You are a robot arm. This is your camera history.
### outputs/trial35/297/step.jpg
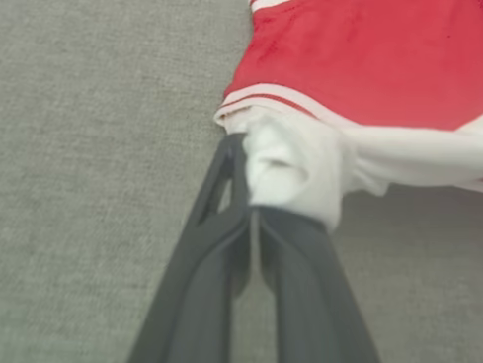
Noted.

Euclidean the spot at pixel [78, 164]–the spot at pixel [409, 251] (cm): 12.6
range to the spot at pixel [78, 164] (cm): 18.3
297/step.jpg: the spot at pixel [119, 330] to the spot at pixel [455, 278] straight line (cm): 11.6
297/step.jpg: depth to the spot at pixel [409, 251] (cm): 18.1
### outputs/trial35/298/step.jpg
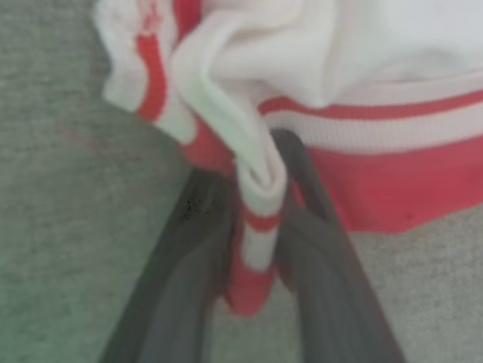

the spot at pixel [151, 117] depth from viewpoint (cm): 7.9
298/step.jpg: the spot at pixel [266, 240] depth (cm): 8.2
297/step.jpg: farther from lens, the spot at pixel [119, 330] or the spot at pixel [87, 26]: spot at pixel [87, 26]
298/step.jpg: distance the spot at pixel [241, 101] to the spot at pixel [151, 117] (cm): 1.5
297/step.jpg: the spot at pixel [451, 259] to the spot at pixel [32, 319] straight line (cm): 14.2
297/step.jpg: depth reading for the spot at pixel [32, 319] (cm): 15.1
